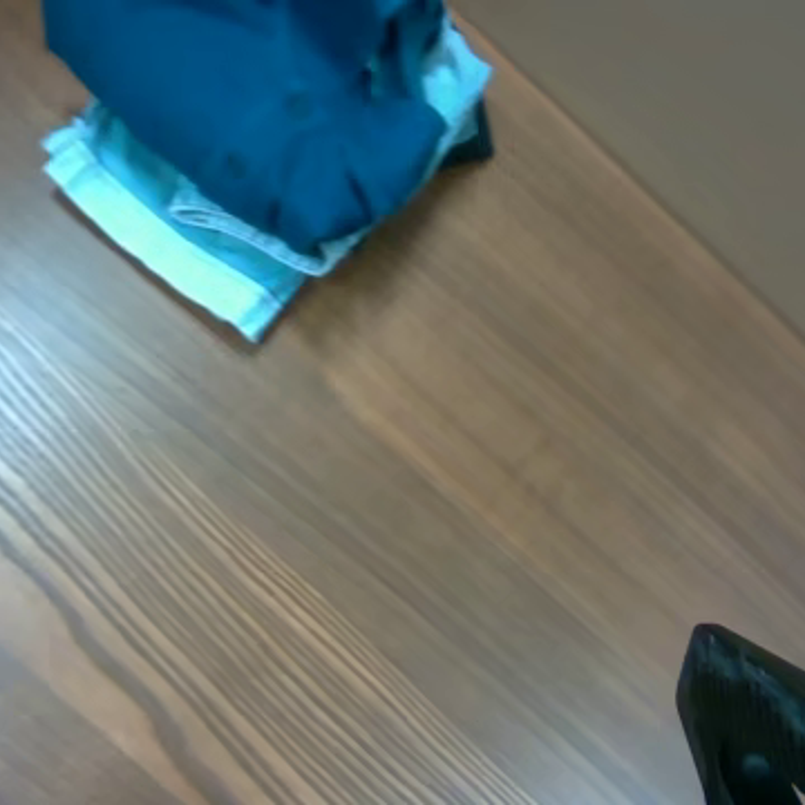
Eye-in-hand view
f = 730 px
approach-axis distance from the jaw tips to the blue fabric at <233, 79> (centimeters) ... 42.5
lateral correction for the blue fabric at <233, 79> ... left
